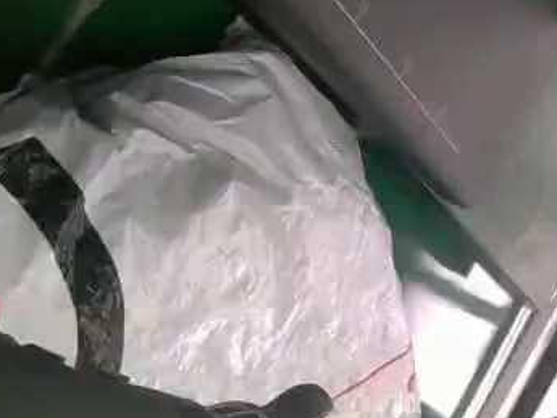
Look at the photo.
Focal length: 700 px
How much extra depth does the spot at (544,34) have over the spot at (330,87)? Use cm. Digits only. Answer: 6.3
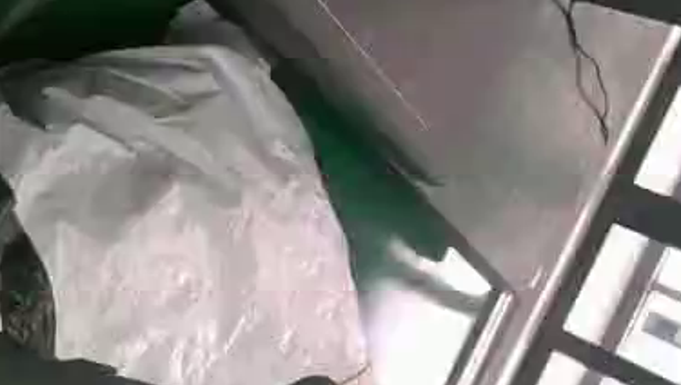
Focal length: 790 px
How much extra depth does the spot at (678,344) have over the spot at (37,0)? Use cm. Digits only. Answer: 237.2
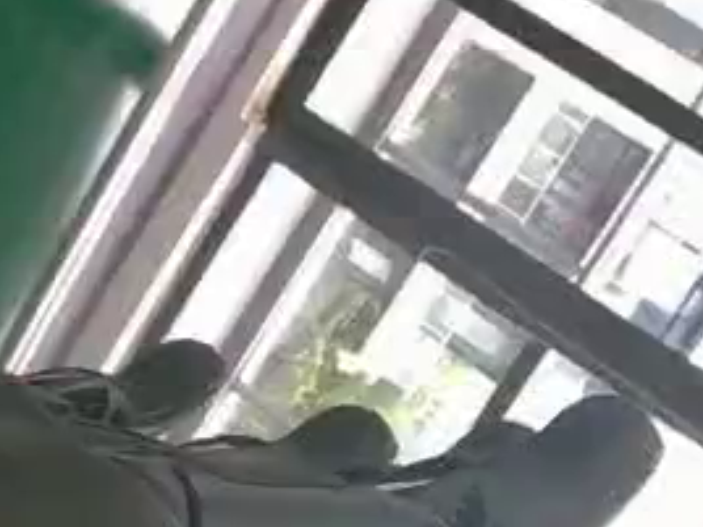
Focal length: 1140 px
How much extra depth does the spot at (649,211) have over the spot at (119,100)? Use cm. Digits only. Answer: 203.4
